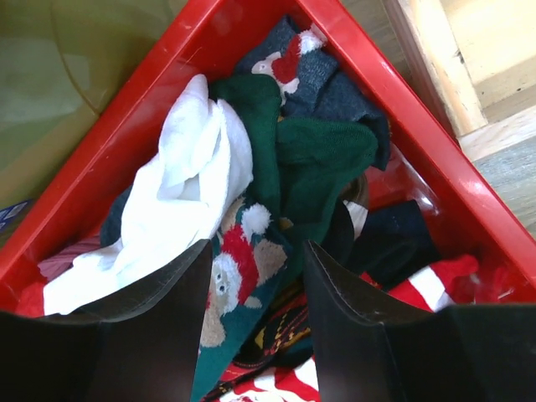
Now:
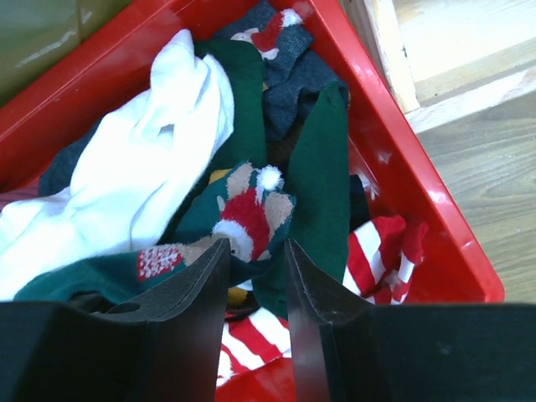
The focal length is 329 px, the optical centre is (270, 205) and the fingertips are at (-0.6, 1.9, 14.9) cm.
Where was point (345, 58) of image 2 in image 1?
[372, 87]
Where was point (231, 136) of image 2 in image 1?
[250, 184]
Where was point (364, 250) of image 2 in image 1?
[425, 297]
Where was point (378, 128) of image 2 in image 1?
[426, 161]
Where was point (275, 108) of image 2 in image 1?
[299, 149]
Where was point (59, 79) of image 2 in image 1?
[88, 152]
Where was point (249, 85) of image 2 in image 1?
[263, 126]
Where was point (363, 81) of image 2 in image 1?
[398, 112]
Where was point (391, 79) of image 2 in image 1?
[444, 95]
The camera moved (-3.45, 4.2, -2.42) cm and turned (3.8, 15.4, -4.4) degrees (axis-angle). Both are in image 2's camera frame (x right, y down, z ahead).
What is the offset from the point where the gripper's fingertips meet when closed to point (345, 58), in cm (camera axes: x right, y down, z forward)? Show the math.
Same point in image 1: (372, 87)
Lens distortion: small
Corrected for the turn = (372, 87) rotated by (-3.8, -15.4, 4.4) degrees = (287, 120)
Parallax in y = 120 - 58 = 62 px
Pixels from centre = 120 - 205 = -85 px
Depth = (focal length · move down - pixels from centre · move ahead) / parallax = (329 · 4.2 - (-85) · (-2.42)) / 62 = (1381.8 - 205.7) / 62 = 1176.1 / 62 = 19.0 cm
Right of the camera = (x - centre x) · depth / focal length = (345 - 270) · 19.0 / 329 = 4.3 cm
Down from the camera = (y - centre y) · depth / focal length = (58 - 205) · 19.0 / 329 = -8.5 cm
From the fingertips = (right, down, depth) - fingertips = (4.3, -8.5, 19.0) - (-0.6, 1.9, 14.9) = (4.9, -10.4, 4.1) cm
Between the fingers? no
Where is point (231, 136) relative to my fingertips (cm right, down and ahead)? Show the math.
Same point in image 1: (250, 184)
Lens distortion: small
Corrected for the turn = (250, 184) rotated by (-3.8, -15.4, 4.4) degrees = (159, 200)
Parallax in x = 159 - 231 = -72 px
Pixels from centre = 159 - 270 = -111 px
Depth = (focal length · move right - pixels from centre · move ahead) / parallax = (329 · (-3.45) - (-111) · (-2.42)) / (-72) = (-1135.05 - 268.62) / (-72) = -1403.67 / (-72) = 19.5 cm
Right of the camera = (x - centre x) · depth / focal length = (231 - 270) · 19.5 / 329 = -2.3 cm
Down from the camera = (y - centre y) · depth / focal length = (136 - 205) · 19.5 / 329 = -4.1 cm
From the fingertips = (right, down, depth) - fingertips = (-2.3, -4.1, 19.5) - (-0.6, 1.9, 14.9) = (-1.7, -6.0, 4.6) cm
Between the fingers? no
